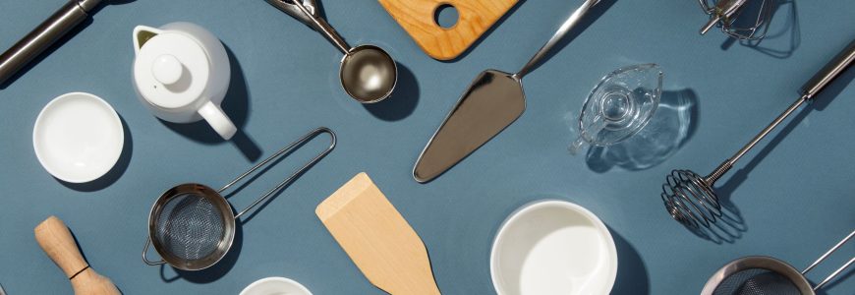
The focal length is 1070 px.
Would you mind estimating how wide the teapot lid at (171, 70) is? 2.5 in
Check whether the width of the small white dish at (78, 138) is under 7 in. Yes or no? Yes
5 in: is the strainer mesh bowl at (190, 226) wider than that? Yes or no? No
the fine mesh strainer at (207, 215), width 2.7 in
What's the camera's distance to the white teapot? 35.5 in
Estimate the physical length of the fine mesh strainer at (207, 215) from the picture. 8.2 in
